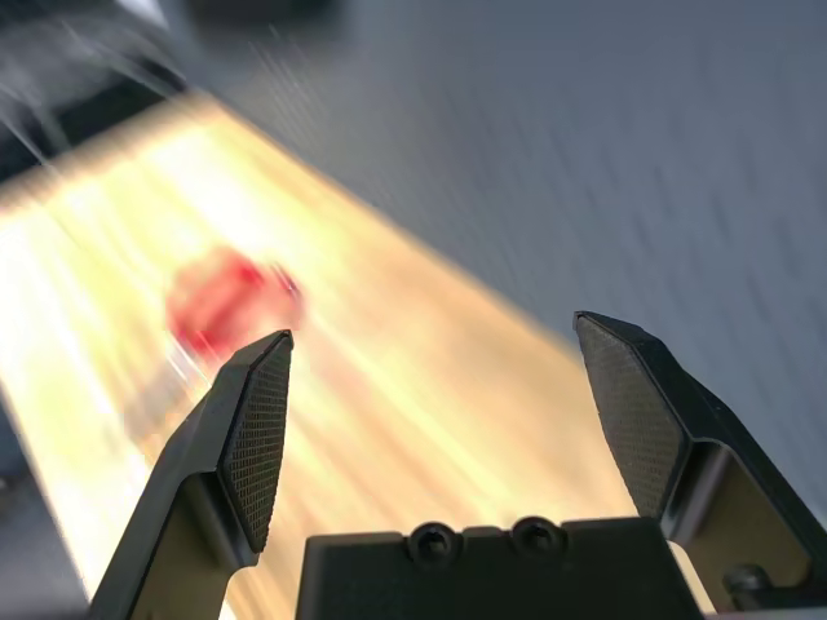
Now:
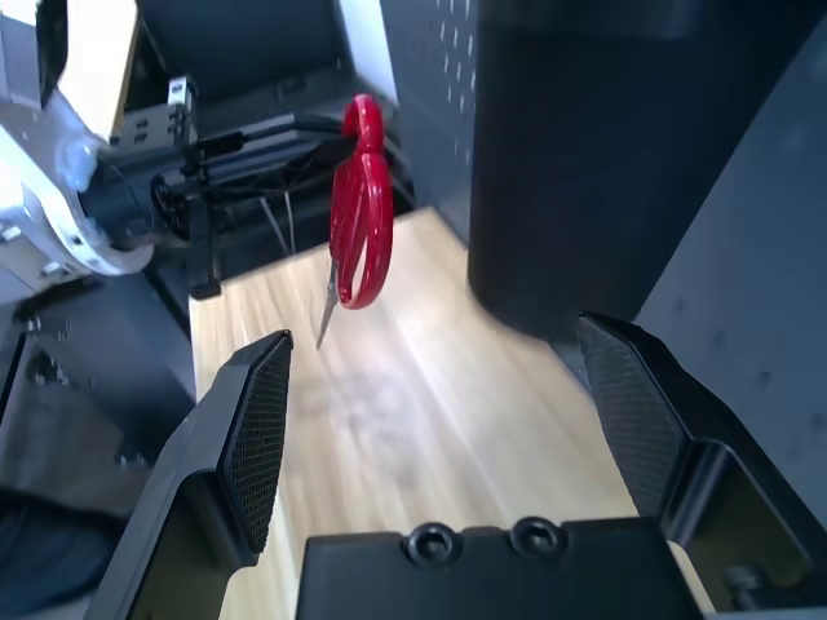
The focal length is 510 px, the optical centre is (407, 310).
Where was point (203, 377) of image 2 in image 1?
[7, 317]
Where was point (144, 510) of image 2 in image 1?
on the gripper
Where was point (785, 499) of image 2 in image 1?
on the gripper
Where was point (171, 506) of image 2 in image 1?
on the gripper
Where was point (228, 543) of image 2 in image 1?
on the gripper
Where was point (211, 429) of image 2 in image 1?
on the gripper
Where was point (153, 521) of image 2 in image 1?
on the gripper
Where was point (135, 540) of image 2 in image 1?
on the gripper
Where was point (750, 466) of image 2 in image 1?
on the gripper
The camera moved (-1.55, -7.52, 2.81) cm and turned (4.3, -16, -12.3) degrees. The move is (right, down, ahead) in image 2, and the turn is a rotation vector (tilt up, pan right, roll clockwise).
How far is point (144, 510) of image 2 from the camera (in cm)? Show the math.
In image 1: it moves with the camera, so can't triangulate
Depth by eye ≈ 7.4 cm
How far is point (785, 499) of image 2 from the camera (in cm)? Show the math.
In image 1: it moves with the camera, so can't triangulate
Depth by eye ≈ 6.9 cm
